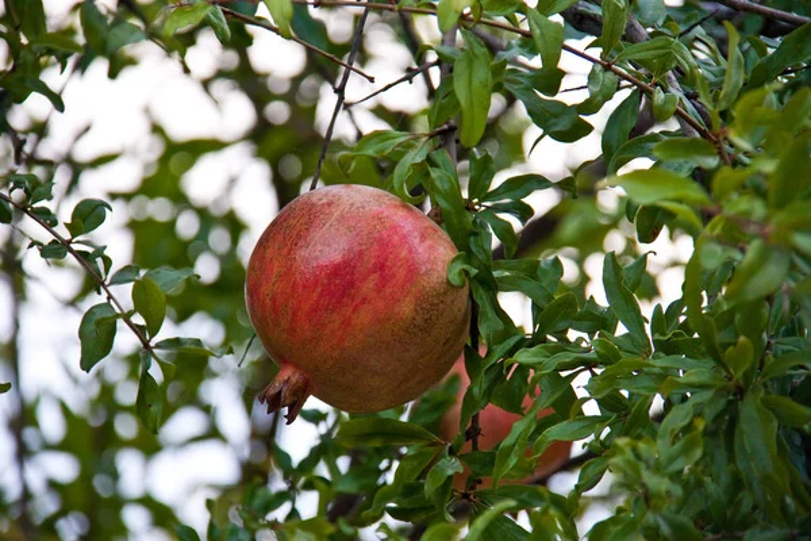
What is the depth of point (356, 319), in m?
1.87
